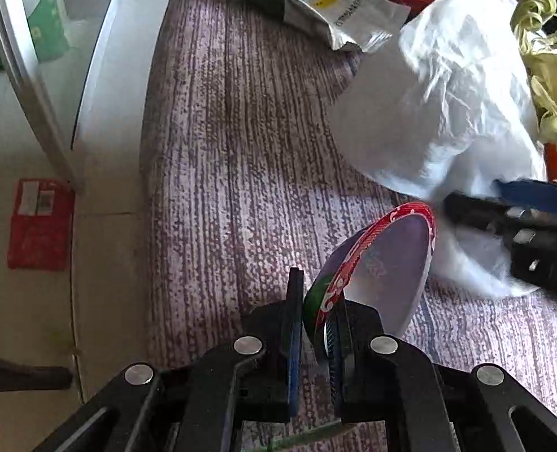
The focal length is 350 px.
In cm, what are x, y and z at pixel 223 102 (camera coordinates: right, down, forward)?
(-3.0, -6.4, 17.4)

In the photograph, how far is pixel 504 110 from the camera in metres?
0.133

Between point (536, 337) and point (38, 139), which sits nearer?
point (536, 337)

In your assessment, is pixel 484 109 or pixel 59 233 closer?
pixel 484 109

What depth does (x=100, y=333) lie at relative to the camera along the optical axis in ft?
1.755

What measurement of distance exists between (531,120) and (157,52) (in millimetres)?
237

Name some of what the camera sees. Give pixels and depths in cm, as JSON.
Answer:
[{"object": "white plastic bag", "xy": [439, 97], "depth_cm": 13.0}, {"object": "floor", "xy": [38, 315], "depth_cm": 51.4}, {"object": "purple-striped table", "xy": [238, 142], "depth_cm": 16.6}]

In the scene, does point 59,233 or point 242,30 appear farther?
point 59,233

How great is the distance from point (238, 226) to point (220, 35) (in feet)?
0.423

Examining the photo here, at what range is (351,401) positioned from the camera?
0.224ft

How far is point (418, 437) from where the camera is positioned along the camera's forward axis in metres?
0.051

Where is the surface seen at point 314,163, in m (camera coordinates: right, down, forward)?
(0.018, -0.032, 0.173)

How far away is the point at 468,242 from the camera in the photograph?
16.4 cm

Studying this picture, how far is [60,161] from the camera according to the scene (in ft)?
1.695

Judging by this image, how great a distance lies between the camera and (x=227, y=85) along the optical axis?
17.9 centimetres

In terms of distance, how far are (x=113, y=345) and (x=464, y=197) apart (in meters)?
0.581

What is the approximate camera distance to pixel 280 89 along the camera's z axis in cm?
18.8

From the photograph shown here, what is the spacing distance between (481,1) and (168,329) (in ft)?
0.746
